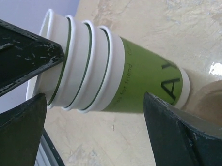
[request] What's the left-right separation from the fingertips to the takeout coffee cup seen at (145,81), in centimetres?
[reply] right by 4.6 cm
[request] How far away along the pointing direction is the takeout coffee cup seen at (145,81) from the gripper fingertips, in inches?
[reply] about 1.0 in
